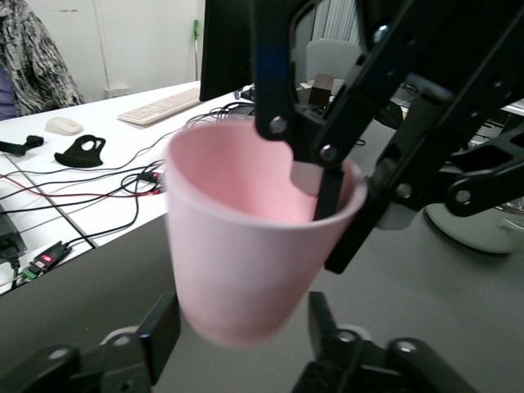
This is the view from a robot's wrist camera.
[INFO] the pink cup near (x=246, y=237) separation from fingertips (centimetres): 9.2
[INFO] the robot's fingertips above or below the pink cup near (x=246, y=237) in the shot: below
